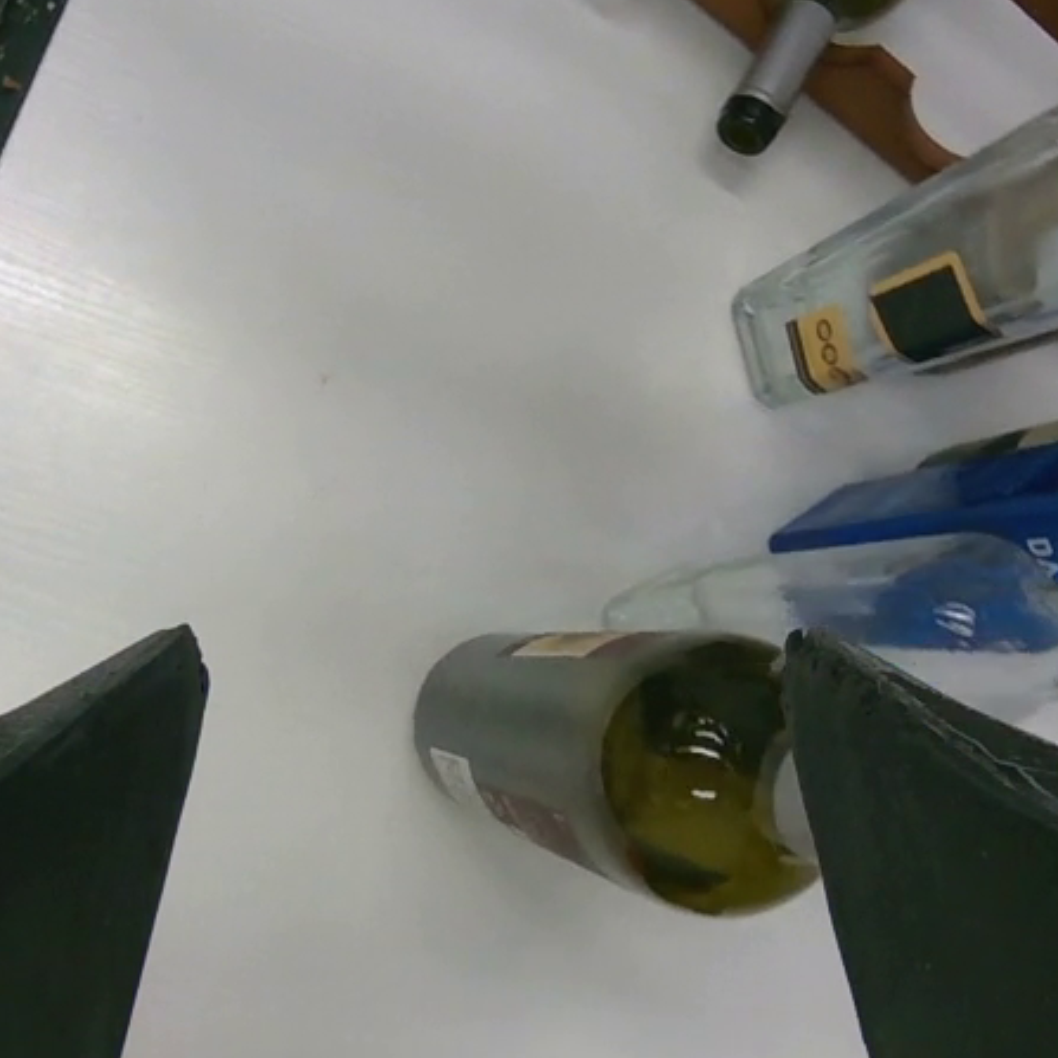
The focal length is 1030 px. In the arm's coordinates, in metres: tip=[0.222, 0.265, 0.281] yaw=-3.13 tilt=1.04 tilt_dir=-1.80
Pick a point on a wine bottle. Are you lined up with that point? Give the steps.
Wine bottle: pixel (947, 602)
Where the gripper would land, going straight down: (240, 648)
Gap right in the image ≈ 0.173 m
Gap up in the image ≈ 0.013 m
Image right, in the arm's axes = (cos(yaw), sin(yaw)) = (cos(-3.13), sin(-3.13)) = (-1.000, -0.012)
Image up, in the arm's axes = (-sin(yaw), cos(yaw)) = (0.012, -1.000)
Move = gap right × image right + gap up × image up = 0.173 × (-1.000, -0.012) + 0.013 × (0.012, -1.000) = (-0.173, -0.015) m
New position = tip + move = (0.222, 0.265) + (-0.173, -0.015) = (0.049, 0.250) m
Length of the move = √((-0.173)² + (-0.015)²) = 0.174 m
Lined up (within 0.02 m)? 0.174 ≥ 0.02, so no
